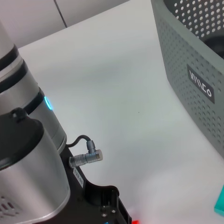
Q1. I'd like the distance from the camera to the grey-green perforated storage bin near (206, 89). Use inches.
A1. 11.7 inches

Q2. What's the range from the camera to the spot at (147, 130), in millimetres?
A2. 417 millimetres

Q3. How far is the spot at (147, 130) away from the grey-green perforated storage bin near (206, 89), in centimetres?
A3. 13.8 centimetres

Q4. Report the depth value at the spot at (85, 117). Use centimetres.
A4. 47.5 centimetres

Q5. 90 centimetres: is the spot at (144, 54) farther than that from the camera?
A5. no

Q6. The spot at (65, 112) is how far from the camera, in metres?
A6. 0.500 metres

